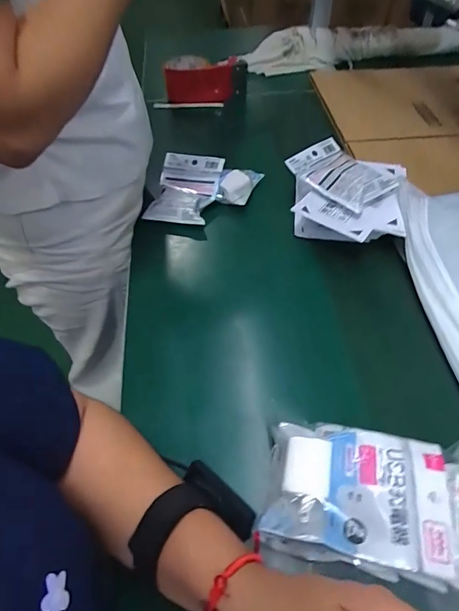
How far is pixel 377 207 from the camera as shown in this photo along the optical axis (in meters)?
0.53

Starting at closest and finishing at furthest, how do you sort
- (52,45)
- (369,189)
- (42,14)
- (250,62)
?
(42,14) → (52,45) → (369,189) → (250,62)

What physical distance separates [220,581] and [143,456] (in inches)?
4.65

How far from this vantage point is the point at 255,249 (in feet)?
1.92

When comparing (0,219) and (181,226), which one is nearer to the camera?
(0,219)

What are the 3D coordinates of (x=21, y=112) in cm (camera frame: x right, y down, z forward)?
(-14.9, -13.9, 28.1)

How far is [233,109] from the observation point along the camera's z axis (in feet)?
2.75

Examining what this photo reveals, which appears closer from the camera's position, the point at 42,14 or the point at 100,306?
the point at 42,14

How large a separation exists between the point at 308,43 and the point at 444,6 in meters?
0.59

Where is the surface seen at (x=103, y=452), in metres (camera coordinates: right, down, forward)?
(-0.098, 0.115, 0.307)

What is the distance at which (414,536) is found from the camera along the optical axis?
0.912 feet

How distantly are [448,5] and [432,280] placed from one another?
108.9cm

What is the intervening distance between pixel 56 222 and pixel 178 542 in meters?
0.38

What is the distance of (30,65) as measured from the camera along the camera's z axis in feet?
1.19

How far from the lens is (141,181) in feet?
1.77

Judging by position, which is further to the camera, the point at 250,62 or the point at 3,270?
the point at 250,62

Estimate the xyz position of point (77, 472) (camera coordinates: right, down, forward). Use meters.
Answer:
(-0.112, 0.123, 0.289)

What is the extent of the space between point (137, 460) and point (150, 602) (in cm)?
9.4

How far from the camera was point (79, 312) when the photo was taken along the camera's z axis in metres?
0.57

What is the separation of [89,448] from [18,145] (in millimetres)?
244

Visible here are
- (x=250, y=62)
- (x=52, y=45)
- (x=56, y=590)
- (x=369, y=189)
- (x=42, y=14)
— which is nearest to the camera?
(x=56, y=590)

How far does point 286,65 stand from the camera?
0.87m

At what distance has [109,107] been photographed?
17.80 inches
